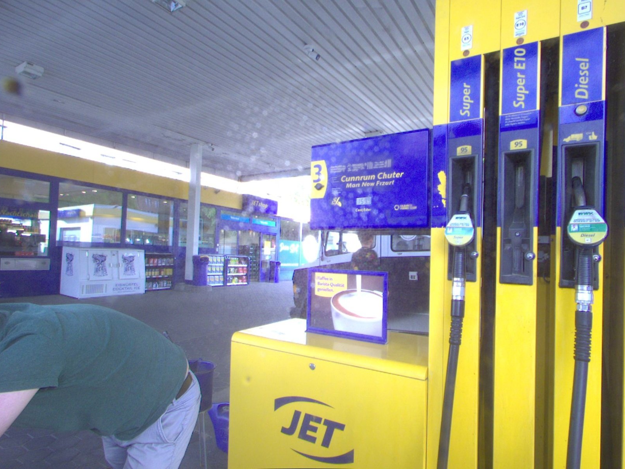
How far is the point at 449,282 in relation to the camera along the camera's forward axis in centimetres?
507

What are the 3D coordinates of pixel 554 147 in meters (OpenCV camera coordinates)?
(0.65, -0.22, 1.05)

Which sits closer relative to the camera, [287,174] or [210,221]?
[287,174]

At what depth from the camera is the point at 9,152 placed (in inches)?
343

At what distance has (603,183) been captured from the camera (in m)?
1.20

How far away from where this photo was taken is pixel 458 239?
3.93 ft

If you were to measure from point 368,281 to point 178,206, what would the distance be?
383 inches

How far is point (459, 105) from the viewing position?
3.86 feet

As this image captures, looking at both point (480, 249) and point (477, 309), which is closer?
point (480, 249)

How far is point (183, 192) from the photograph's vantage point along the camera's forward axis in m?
12.9

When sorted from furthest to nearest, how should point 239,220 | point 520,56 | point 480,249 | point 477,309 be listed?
point 239,220, point 477,309, point 480,249, point 520,56

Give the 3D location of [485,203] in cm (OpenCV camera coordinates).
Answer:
(48, -8, 108)

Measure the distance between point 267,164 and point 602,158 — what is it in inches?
561

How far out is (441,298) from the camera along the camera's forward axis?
17.0ft

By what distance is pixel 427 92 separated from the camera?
1192 millimetres

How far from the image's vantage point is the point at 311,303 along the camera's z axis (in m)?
6.92

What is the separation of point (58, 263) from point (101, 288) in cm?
128

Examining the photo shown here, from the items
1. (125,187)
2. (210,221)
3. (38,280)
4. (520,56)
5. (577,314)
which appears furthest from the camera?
(210,221)

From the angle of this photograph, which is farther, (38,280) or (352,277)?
(38,280)

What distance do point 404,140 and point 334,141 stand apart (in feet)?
0.94

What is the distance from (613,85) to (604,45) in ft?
0.40

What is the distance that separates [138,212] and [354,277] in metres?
14.9

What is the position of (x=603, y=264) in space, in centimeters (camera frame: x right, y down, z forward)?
(81, 8, 109)
